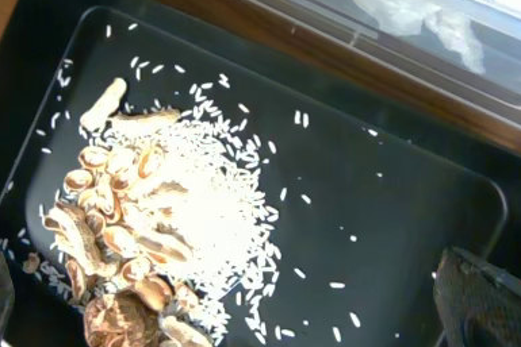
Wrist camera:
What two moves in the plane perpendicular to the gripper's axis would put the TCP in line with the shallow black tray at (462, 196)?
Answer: You'd move 4.2 inches right and 1.8 inches down.
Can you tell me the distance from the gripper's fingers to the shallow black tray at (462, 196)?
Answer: It measures 5.8 inches.
